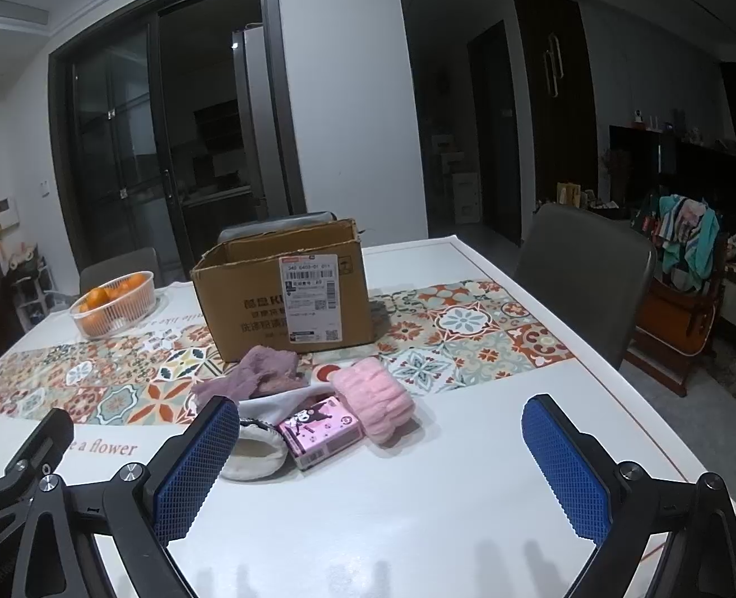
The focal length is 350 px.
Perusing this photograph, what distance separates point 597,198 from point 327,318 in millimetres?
2940

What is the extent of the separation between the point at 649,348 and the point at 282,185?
1987mm

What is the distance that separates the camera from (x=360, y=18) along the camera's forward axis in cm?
125.0

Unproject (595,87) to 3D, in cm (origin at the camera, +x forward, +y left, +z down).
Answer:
(202.5, -188.7, -177.7)

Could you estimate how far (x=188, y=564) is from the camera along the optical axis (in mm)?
199

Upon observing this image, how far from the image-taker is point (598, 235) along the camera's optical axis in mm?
471

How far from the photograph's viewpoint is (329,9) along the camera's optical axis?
1214mm

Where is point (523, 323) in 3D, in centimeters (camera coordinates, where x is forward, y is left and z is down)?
(47.4, -22.9, 3.7)

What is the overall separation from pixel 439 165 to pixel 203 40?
291.5cm

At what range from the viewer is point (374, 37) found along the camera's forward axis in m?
1.298

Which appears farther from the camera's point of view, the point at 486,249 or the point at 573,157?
the point at 486,249

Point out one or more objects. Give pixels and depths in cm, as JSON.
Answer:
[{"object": "white padded pouch", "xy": [257, 451], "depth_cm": 29.3}, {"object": "ribbed pink roll", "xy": [374, 404], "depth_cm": 30.3}, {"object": "fuzzy purple cloth", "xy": [262, 372], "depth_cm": 35.0}, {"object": "pink printed packet", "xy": [321, 431], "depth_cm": 30.7}]

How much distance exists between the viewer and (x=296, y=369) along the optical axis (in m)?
0.419

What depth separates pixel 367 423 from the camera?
298 mm

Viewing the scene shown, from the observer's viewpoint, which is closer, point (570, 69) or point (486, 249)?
point (570, 69)

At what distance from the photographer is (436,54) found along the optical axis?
3086mm

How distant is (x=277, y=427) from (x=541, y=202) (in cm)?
266.7
